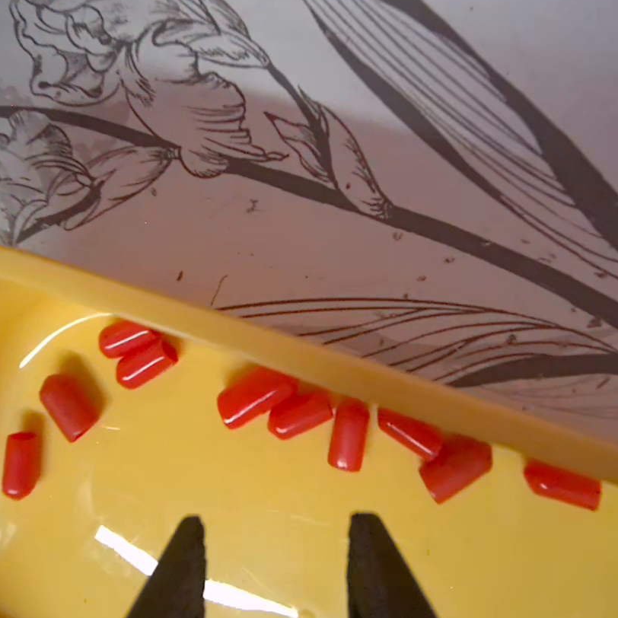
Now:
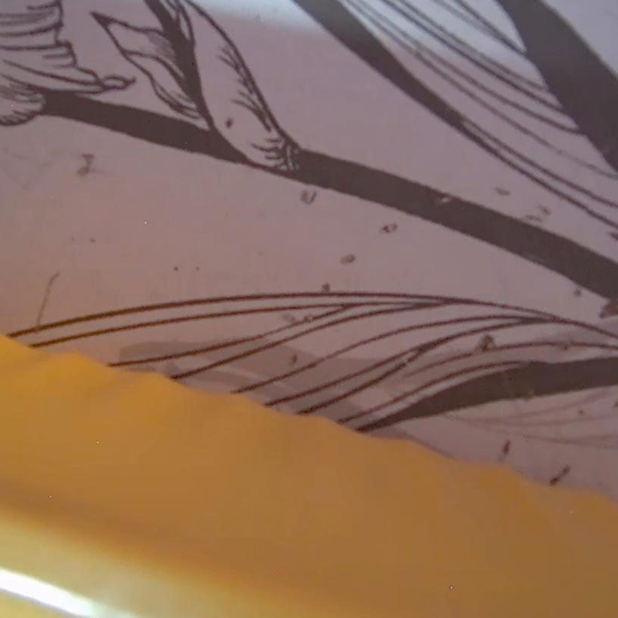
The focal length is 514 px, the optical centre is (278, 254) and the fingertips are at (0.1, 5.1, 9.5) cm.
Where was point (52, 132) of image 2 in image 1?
[231, 184]
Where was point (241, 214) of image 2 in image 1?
[352, 244]
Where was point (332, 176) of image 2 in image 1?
[413, 224]
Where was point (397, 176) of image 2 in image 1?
[456, 227]
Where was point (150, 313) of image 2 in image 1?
[287, 306]
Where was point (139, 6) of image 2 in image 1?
[295, 110]
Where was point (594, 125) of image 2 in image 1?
[585, 203]
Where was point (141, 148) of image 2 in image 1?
[289, 198]
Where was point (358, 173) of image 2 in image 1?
[430, 223]
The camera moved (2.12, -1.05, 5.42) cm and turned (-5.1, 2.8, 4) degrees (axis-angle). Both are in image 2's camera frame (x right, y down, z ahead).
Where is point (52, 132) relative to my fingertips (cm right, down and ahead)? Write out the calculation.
Match in image 1: (231, 184)
Lens distortion: small
With the camera's turn undone = (231, 184) rotated by (5.1, -2.8, -4) degrees = (198, 141)
Disparity in x = 198 - 52 = 146 px
Pixels from centre = 198 - 278 = -80 px
Depth = (focal length * move right - pixels from centre * move ahead) / disparity = (514 * 2.12 - (-80) * 5.42) / 146 = (1089.68 - (-433.6)) / 146 = 1523.28 / 146 = 10.4 cm
Right of the camera ≈ -4.6 cm
Down from the camera ≈ -2.3 cm
From the fingertips = (right, down, depth) - fingertips = (-4.6, -2.3, 10.4) - (0.1, 5.1, 9.5) = (-4.7, -7.4, 0.9) cm
Would the fingertips close on that exact spot? no
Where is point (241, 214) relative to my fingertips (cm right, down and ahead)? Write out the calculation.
Match in image 1: (352, 244)
Lens distortion: small
With the camera's turn undone = (352, 244) rotated by (5.1, -2.8, -4) degrees = (324, 194)
Disparity in x = 324 - 241 = 83 px
Pixels from centre = 324 - 278 = 46 px
Depth = (focal length * move right - pixels from centre * move ahead) / disparity = (514 * 2.12 - 46 * 5.42) / 83 = (1089.68 - 249.32) / 83 = 840.36 / 83 = 10.1 cm
Right of the camera = (x - centre x) * depth / focal length = (241 - 278) * 10.1 / 514 = -0.7 cm
Down from the camera = (y - centre y) * depth / focal length = (214 - 254) * 10.1 / 514 = -0.8 cm
From the fingertips = (right, down, depth) - fingertips = (-0.7, -0.8, 10.1) - (0.1, 5.1, 9.5) = (-0.8, -5.9, 0.6) cm
Would the fingertips close on that exact spot? no
